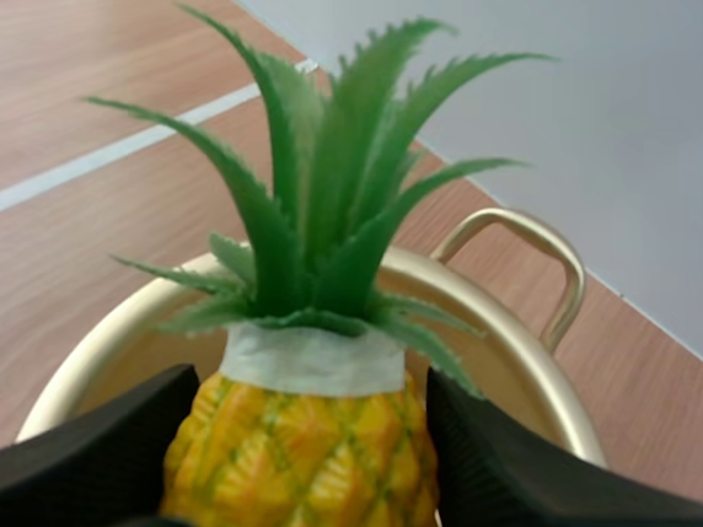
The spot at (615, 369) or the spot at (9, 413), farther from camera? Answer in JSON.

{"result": "spot at (615, 369)"}

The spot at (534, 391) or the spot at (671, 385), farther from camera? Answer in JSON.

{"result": "spot at (671, 385)"}

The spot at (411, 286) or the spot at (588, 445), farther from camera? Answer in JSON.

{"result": "spot at (411, 286)"}

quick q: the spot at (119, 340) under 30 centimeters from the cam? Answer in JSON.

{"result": true}

